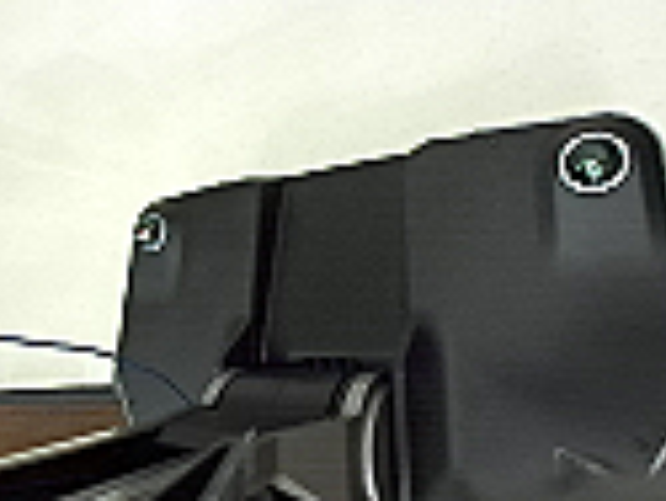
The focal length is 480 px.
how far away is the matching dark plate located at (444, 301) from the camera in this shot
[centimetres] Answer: 46 centimetres
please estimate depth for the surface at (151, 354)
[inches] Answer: 25 inches
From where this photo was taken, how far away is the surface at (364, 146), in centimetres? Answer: 85 centimetres
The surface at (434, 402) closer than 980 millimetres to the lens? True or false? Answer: true
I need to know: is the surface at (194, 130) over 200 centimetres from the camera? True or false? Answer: false
